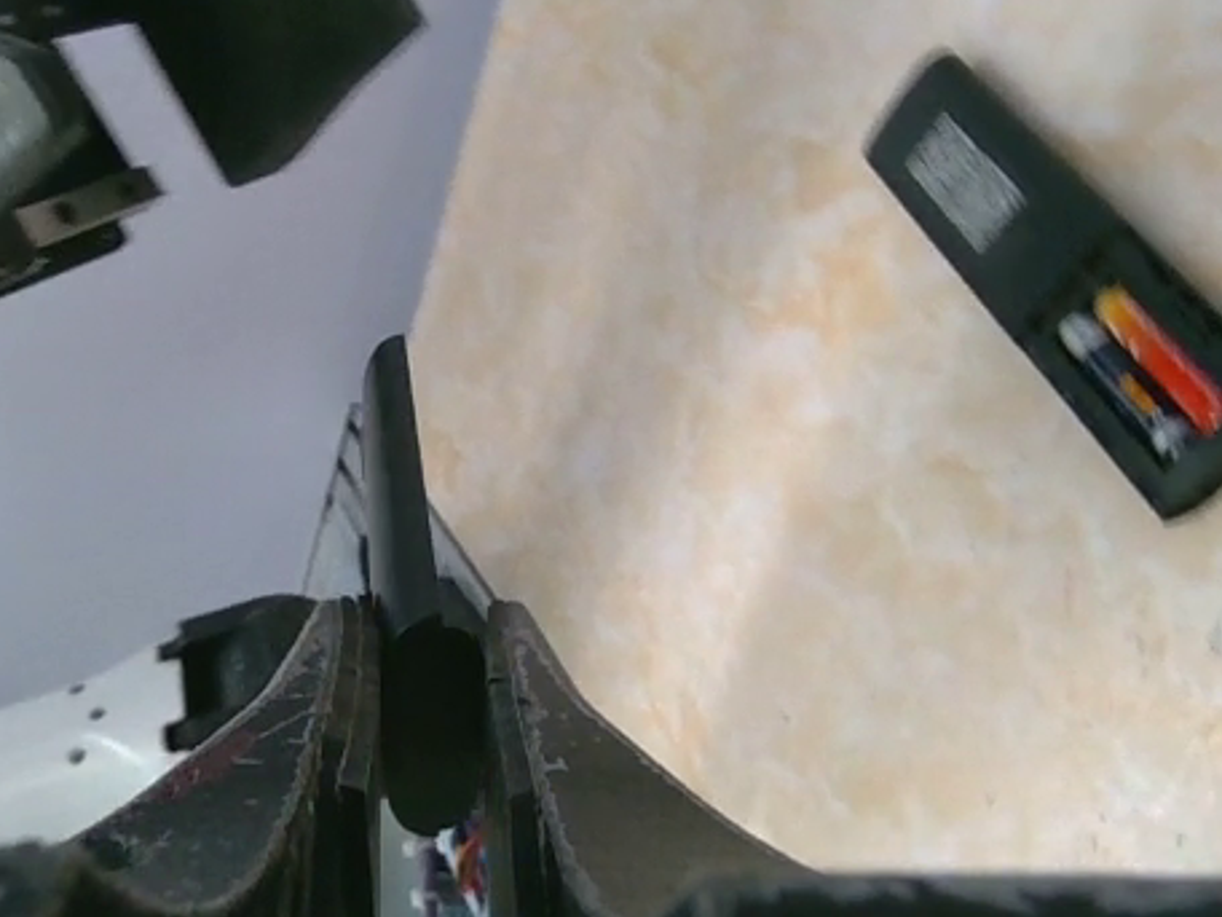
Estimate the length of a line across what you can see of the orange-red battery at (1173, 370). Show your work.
Real size ≈ 4.2 cm
Edge pixels: (1102, 291), (1220, 423)
Apparent size = √((1220 − 1102)² + (423 − 291)²) = 177 px
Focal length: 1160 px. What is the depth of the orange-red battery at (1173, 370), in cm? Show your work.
Distance from the camera = focal length × real size ÷ apparent size = 1160 × 4.2 ÷ 177 = 27.5 cm
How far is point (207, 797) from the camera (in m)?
0.084
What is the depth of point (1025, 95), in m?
0.324
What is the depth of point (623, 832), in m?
0.077
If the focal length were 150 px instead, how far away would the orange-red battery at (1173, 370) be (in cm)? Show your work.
Distance from the camera = focal length × real size ÷ apparent size = 150 × 4.2 ÷ 177 = 3.6 cm
